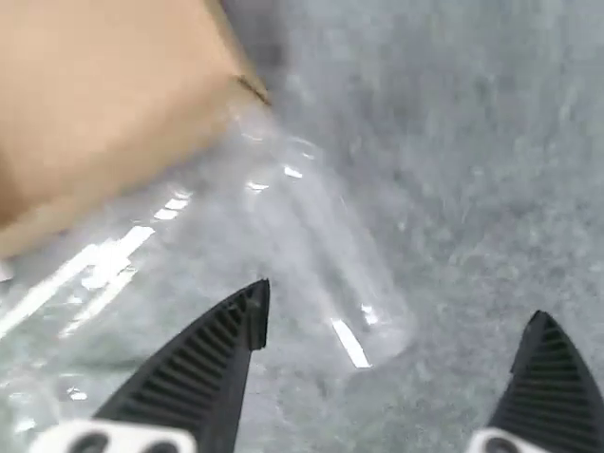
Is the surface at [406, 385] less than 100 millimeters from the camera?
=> no
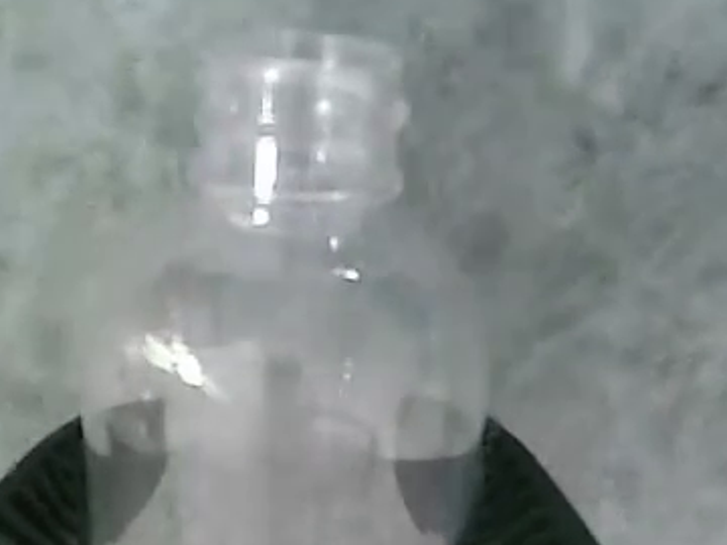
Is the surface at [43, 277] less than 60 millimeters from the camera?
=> no
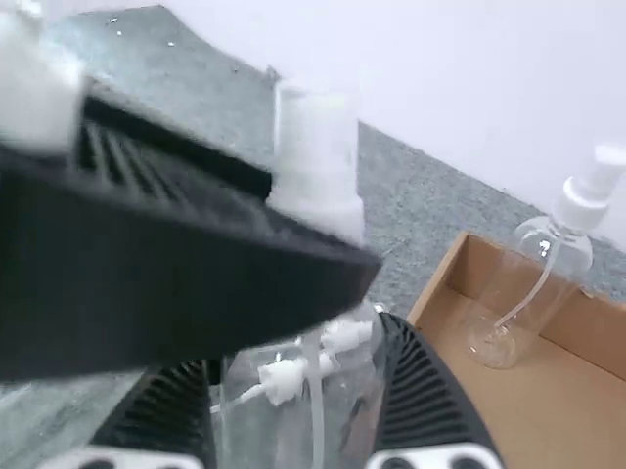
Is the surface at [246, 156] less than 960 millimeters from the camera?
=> yes
